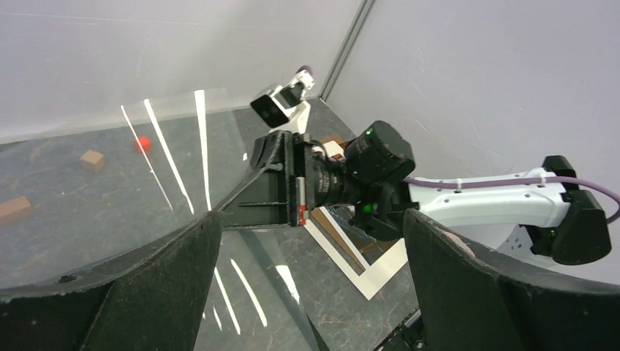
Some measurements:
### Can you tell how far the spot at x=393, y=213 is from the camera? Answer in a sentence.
The z-distance from the camera to the spot at x=393, y=213 is 39.1 centimeters.

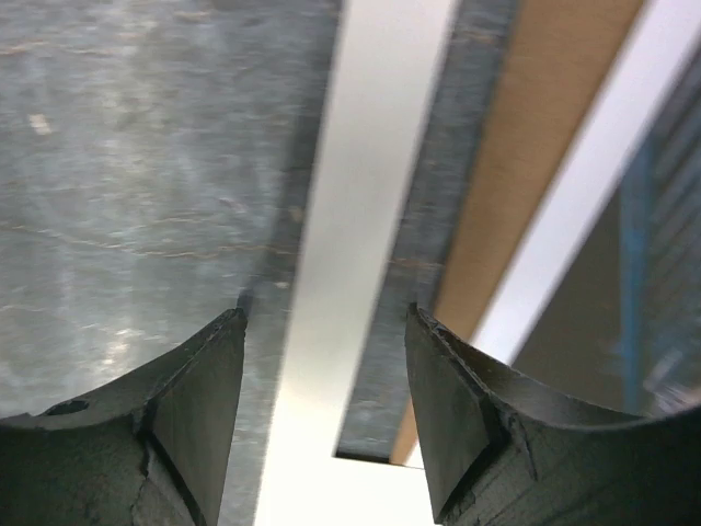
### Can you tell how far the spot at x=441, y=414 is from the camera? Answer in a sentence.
The z-distance from the camera to the spot at x=441, y=414 is 10.2 centimeters.

